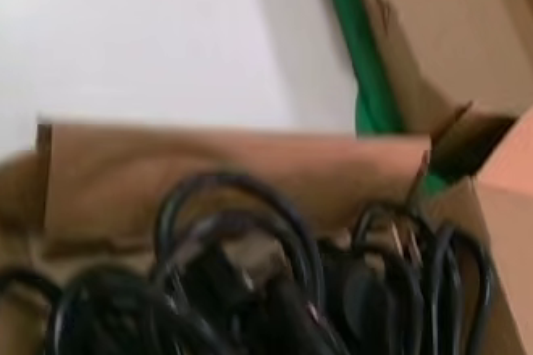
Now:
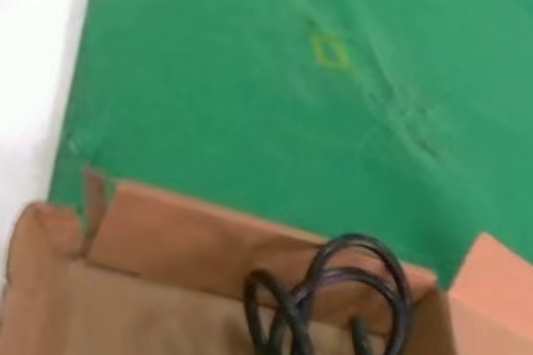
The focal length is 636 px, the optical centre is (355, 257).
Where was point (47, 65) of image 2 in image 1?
out of view
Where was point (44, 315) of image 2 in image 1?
out of view
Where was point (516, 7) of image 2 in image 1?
out of view
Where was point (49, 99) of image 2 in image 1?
out of view
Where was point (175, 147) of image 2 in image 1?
out of view
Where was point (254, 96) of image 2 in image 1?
out of view
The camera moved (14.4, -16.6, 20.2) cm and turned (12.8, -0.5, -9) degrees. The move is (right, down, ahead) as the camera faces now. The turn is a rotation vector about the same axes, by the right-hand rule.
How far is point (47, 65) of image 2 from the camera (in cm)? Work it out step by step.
In image 1: out of view, so can't triangulate
Estimated depth ~ 34.7 cm
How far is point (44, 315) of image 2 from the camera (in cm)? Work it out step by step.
In image 1: out of view, so can't triangulate
Estimated depth ~ 25.4 cm
